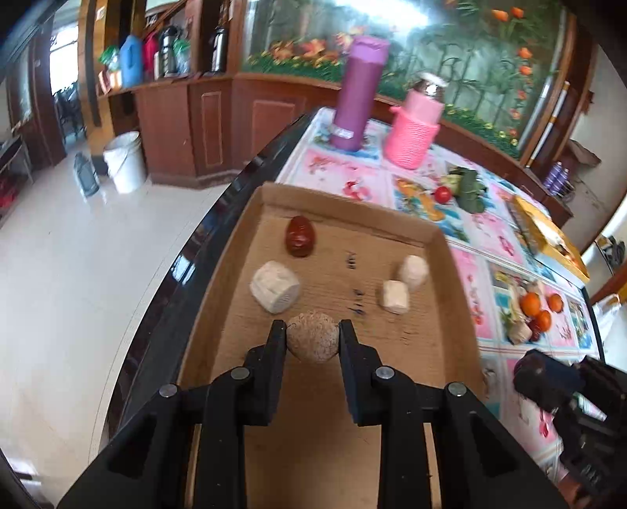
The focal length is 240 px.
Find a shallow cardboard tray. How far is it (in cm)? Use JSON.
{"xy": [312, 458], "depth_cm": 12.3}
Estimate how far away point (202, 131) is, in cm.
112.4
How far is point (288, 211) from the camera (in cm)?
25.1
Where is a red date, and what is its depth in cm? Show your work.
Position in the image: (299, 234)
Edge pixels: (285, 236), (315, 236)
Span in the image = 315 - 285 = 30 px
Physical span ≈ 2.7 cm
Distance = focal length * physical span / span in the image = 240 * 2.7 / 30 = 21.6 cm
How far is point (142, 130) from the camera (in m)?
1.055
